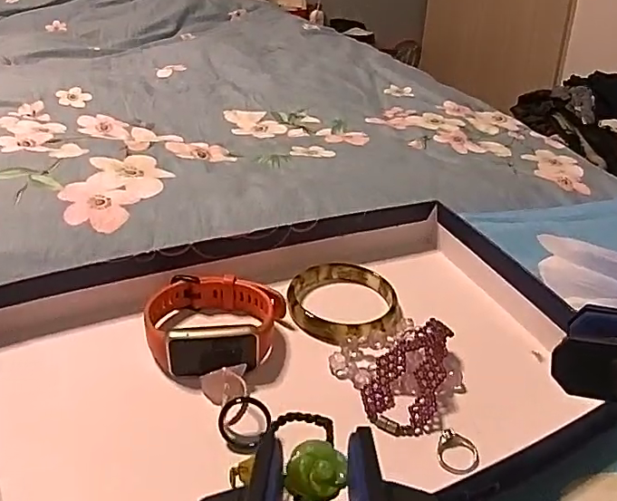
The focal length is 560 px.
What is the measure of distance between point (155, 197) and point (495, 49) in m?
2.06

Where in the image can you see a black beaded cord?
(313, 469)

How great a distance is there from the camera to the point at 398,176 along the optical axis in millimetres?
673

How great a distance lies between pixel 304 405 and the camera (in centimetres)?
25.0

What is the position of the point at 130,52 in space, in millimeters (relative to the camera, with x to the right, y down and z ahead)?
(-422, -483, 1237)

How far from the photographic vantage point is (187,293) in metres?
0.30

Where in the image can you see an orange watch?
(207, 322)

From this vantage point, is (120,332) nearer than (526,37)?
Yes

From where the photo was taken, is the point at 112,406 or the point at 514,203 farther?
the point at 514,203

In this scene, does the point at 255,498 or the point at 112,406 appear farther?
the point at 112,406

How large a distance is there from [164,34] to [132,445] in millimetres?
1494

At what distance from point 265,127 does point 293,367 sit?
0.64 meters

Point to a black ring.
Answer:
(242, 420)

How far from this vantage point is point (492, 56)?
220.0cm

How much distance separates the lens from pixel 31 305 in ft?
0.89

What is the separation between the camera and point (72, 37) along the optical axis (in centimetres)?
135.2

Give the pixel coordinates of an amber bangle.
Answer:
[342, 300]

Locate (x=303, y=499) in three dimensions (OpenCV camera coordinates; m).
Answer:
(-0.001, 0.057, 0.118)

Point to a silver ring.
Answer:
(457, 452)

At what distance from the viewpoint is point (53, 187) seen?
0.51 meters

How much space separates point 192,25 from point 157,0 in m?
0.18

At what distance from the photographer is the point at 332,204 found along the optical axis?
0.57 metres
